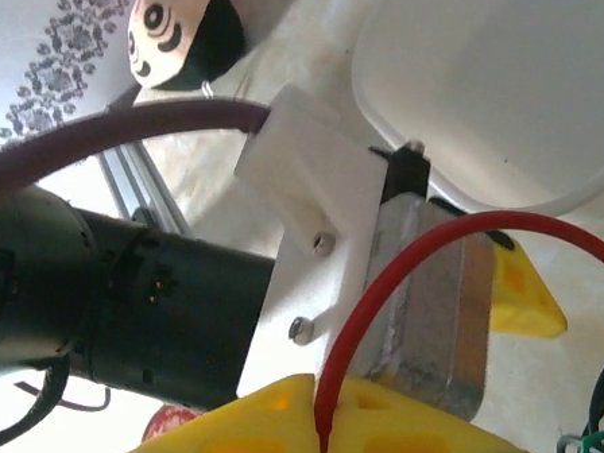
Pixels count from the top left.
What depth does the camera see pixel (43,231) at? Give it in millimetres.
129 millimetres
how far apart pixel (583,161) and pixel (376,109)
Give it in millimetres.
104 millimetres
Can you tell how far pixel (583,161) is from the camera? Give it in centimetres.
25.2 centimetres
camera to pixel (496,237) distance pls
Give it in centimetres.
18.8 centimetres
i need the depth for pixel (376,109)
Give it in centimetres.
27.1 centimetres
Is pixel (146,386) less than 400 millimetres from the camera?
yep
